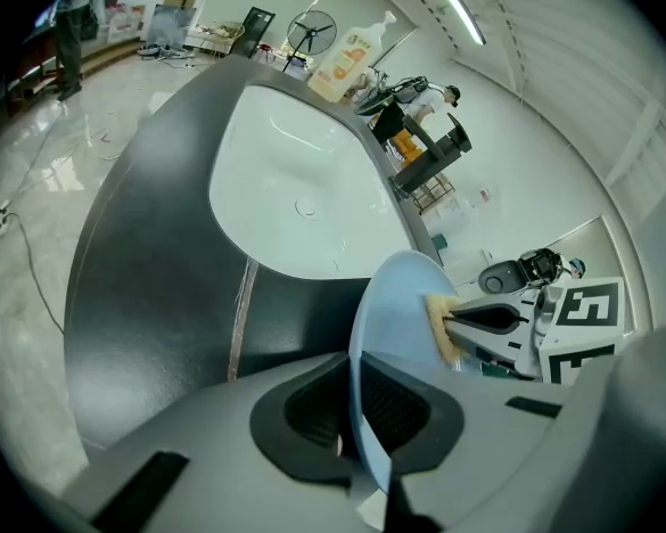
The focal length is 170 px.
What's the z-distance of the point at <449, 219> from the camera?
209.1 centimetres
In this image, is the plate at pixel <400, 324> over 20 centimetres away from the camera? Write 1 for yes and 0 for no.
0
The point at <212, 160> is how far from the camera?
12.5 centimetres
